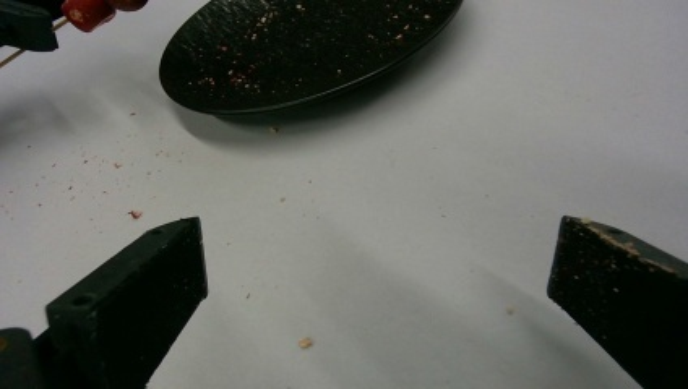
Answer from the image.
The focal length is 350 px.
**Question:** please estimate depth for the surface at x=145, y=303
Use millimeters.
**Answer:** Approximately 64 millimeters.

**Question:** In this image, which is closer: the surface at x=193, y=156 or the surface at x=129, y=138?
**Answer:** The surface at x=193, y=156.

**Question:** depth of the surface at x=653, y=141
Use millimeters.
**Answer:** Approximately 135 millimeters.

